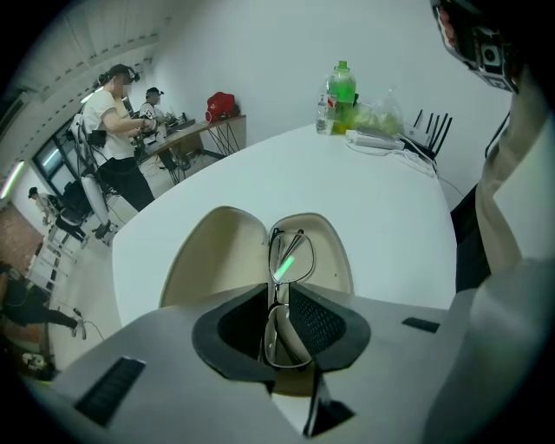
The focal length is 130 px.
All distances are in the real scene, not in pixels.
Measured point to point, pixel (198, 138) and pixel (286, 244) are 2982 millimetres apart.
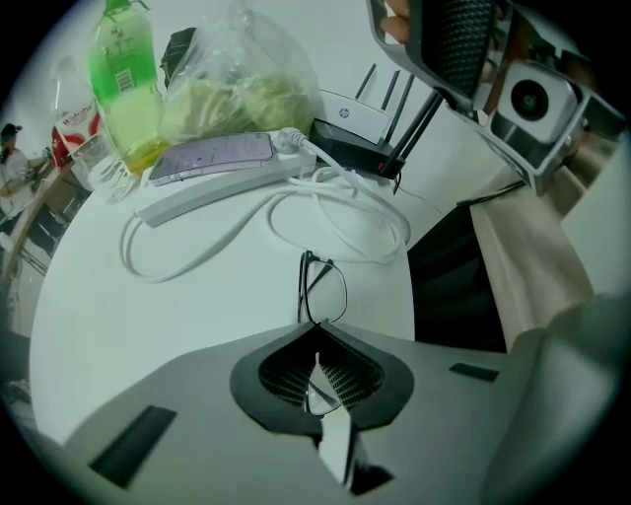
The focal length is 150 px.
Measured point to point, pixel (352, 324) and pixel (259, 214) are 152 millimetres apart.
